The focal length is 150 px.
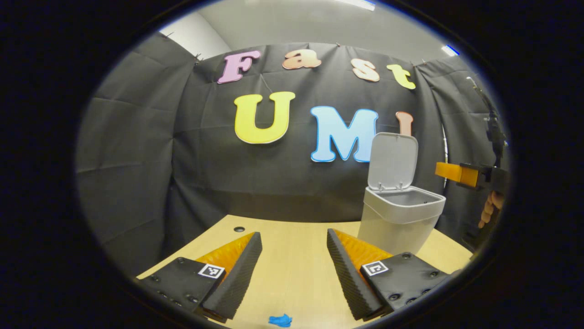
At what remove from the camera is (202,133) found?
21.49 inches

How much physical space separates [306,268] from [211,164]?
1.812 ft

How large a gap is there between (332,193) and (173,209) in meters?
0.851

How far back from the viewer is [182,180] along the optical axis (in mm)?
585

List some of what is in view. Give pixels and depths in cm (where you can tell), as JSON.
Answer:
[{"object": "small blue scrap", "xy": [280, 320]}, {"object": "table", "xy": [292, 274], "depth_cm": 25.3}, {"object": "grey desktop bin", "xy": [401, 219]}]

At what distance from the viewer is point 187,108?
1.802 ft

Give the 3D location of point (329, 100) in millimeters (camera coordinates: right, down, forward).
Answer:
(145, -287, 483)

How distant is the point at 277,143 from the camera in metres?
0.521

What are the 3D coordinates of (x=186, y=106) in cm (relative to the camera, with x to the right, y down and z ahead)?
(-54.4, -36.4, 54.9)

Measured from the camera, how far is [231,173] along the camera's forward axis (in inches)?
21.62

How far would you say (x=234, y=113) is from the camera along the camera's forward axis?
1.741ft

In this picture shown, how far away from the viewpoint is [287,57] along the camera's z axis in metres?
0.484

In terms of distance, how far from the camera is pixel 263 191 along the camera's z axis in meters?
0.544

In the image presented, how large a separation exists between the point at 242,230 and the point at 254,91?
0.617m

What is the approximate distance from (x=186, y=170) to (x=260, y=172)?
15.48 inches
